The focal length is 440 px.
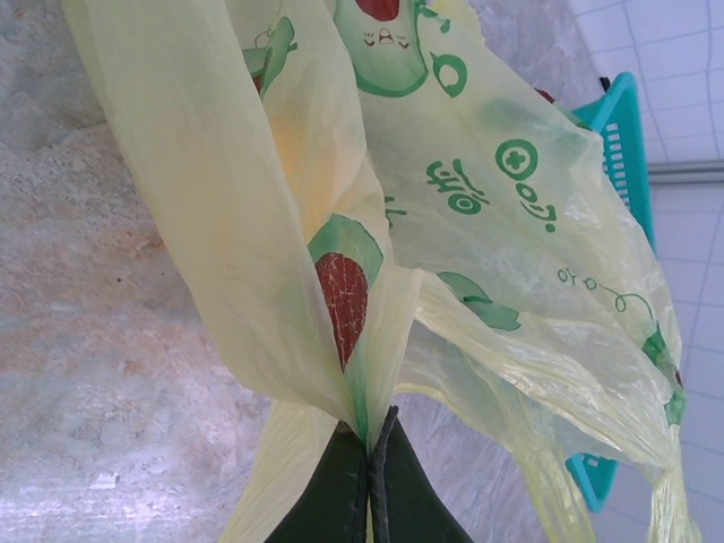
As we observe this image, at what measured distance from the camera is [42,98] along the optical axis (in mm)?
176

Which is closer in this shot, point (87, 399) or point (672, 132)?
point (87, 399)

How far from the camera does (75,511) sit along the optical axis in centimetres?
20.0

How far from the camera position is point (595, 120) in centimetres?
31.8

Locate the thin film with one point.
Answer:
(475, 226)

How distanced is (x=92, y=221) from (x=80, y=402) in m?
0.081

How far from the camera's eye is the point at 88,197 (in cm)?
19.1

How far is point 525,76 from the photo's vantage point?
1.478 feet

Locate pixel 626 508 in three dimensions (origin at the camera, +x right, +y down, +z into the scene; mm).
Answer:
(411, 364, 679)

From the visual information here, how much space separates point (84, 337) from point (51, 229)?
4.9 cm

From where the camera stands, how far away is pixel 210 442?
0.245 meters

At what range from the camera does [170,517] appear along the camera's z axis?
233 mm

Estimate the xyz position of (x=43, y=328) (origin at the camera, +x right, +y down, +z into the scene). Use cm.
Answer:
(-13.3, 2.3, 18.4)

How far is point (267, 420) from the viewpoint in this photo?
0.270 metres

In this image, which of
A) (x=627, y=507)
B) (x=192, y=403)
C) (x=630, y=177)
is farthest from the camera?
(x=627, y=507)

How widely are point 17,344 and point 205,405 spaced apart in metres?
0.093

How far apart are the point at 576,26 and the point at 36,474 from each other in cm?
64.8

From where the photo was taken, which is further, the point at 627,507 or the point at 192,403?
the point at 627,507
